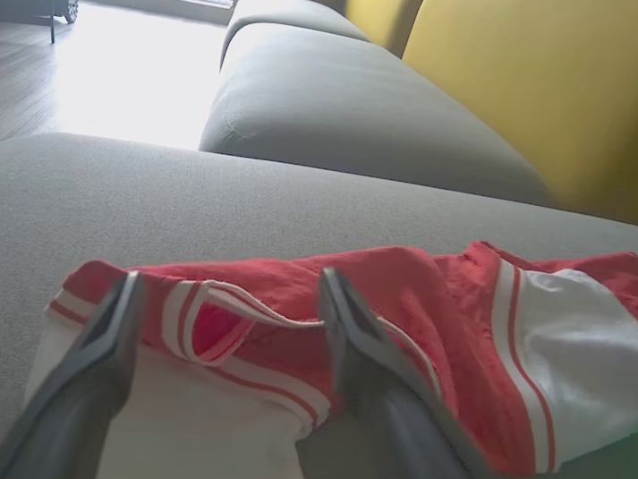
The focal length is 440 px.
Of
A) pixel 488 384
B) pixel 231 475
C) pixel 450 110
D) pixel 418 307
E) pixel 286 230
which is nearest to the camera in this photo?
pixel 231 475

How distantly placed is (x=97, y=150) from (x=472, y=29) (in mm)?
1108

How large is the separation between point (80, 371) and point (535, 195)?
82.4cm

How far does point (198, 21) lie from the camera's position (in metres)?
3.416

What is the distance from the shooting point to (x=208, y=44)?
9.052 feet

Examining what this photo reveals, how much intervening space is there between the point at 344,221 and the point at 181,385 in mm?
221

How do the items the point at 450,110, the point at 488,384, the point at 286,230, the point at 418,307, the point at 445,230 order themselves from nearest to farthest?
the point at 488,384 → the point at 418,307 → the point at 286,230 → the point at 445,230 → the point at 450,110

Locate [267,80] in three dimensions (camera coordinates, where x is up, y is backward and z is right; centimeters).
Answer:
(31.1, -85.4, -9.9)

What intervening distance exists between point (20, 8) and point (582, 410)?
306.1cm

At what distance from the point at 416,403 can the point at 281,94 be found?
2.505 feet

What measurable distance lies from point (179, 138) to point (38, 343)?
52.44 inches

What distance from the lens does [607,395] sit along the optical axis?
26.7cm

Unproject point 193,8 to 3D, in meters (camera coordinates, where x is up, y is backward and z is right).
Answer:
(1.879, -3.427, -0.999)

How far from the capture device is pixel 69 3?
8.027ft

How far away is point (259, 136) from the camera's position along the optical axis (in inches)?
26.15

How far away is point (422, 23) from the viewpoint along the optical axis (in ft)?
5.080

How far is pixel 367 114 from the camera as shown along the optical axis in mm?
783

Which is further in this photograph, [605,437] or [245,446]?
[605,437]

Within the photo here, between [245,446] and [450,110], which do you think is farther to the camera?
[450,110]

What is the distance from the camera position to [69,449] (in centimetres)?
5.9

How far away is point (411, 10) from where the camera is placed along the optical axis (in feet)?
5.557

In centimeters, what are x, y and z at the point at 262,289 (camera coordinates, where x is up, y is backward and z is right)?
(-2.6, -22.9, -2.9)

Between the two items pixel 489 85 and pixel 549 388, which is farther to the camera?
pixel 489 85
